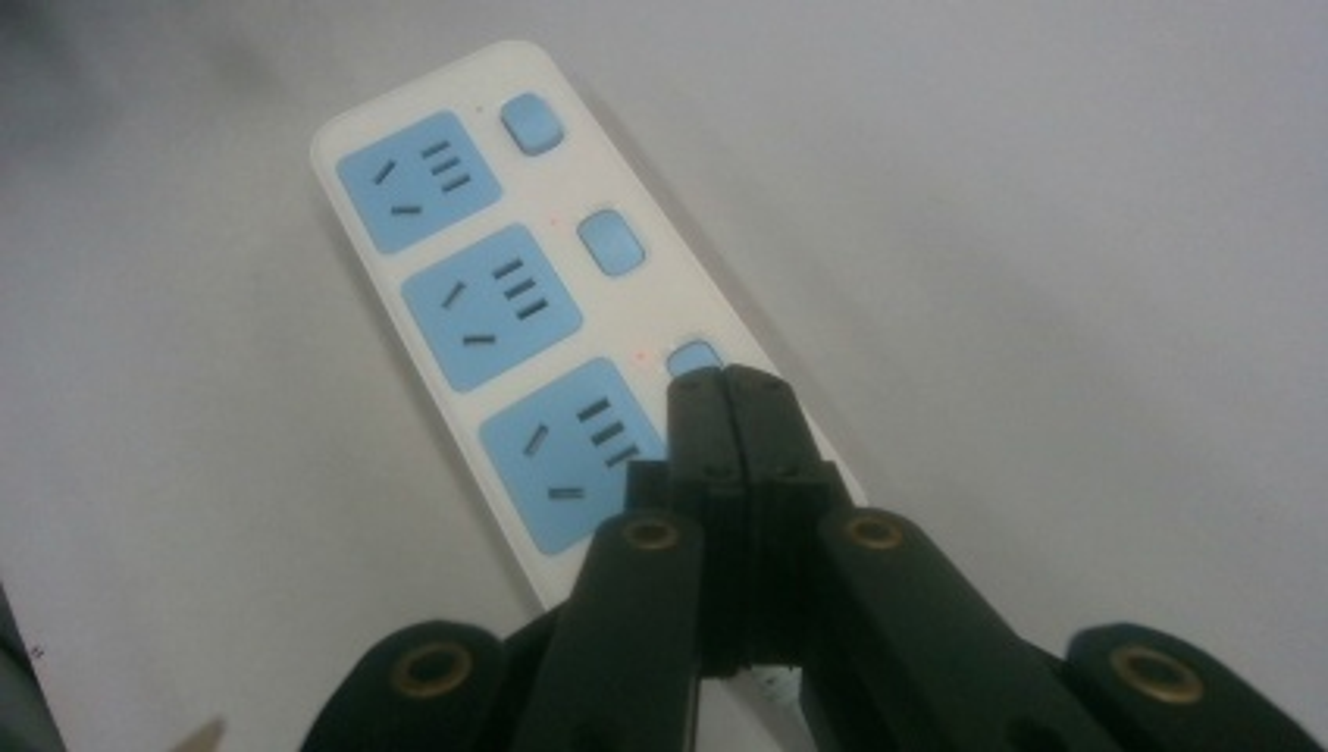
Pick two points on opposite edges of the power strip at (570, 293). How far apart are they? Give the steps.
True size ≈ 6.9 cm
Opposite edges: (422, 374), (678, 235)
Size in pixels = √((678 − 422)² + (374 − 235)²) = 291 px
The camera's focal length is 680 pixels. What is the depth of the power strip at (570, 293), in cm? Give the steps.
Distance from the camera = focal length × true size ÷ size in pixels = 680 × 6.9 ÷ 291 = 16.1 cm
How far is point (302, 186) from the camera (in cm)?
20.5
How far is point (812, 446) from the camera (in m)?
0.09
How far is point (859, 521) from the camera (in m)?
0.07
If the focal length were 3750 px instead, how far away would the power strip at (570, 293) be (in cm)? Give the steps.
Distance from the camera = focal length × true size ÷ size in pixels = 3750 × 6.9 ÷ 291 = 88.9 cm
